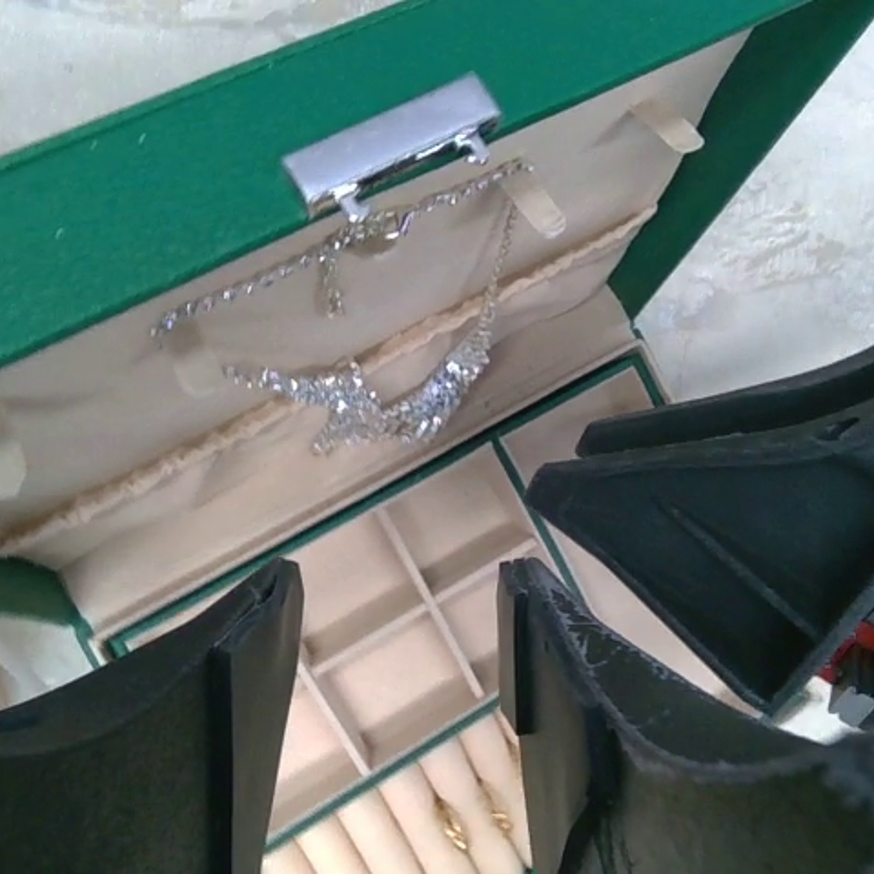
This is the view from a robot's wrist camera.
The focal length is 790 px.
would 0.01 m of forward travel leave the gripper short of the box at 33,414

yes

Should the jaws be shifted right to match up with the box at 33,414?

no

